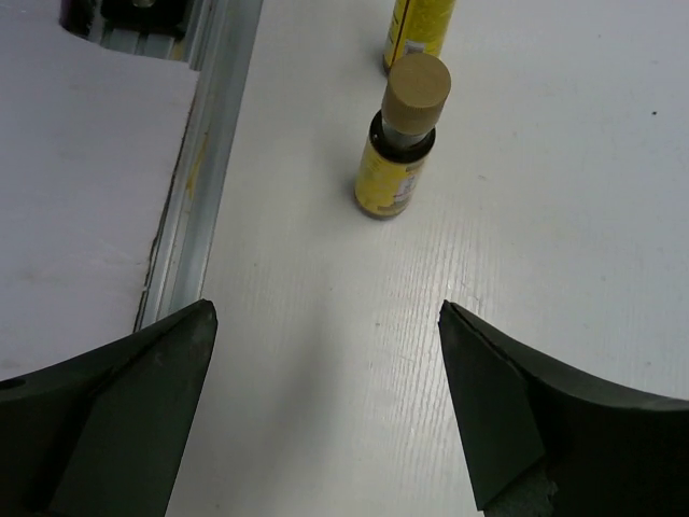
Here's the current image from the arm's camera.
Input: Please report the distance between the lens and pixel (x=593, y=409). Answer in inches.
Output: 2.4
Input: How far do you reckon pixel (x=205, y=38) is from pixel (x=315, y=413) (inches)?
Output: 12.6
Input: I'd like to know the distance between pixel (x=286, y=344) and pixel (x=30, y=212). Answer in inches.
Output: 8.6
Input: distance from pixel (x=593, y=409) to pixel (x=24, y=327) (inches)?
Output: 14.2
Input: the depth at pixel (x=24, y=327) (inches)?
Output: 11.8
